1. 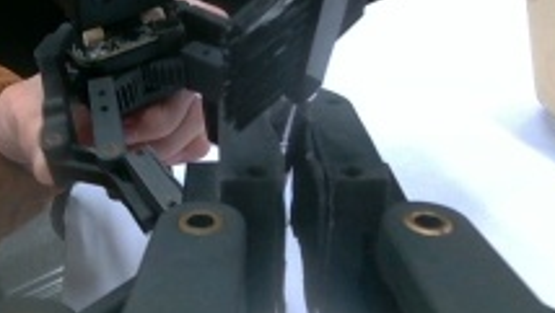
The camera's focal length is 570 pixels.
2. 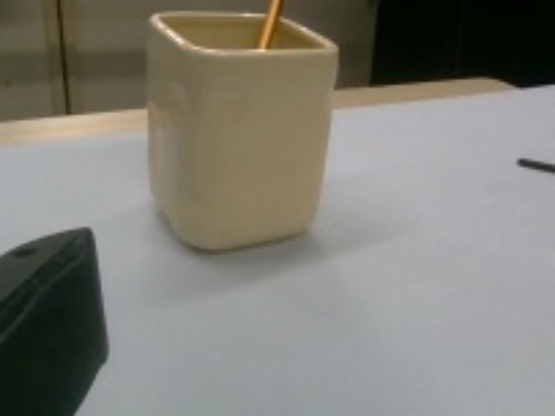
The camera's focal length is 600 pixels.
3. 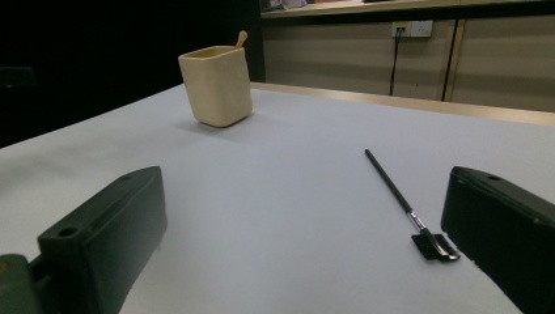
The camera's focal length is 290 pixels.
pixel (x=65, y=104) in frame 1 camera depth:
21.1 cm
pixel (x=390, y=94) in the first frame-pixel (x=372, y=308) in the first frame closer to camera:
pixel (x=372, y=308) in the first frame
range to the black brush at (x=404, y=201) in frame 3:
25.1 cm
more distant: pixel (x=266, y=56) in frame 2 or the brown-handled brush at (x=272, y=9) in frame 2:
the brown-handled brush at (x=272, y=9) in frame 2
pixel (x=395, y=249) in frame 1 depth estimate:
7.0 cm
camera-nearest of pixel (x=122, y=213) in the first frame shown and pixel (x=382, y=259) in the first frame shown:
pixel (x=382, y=259) in the first frame shown
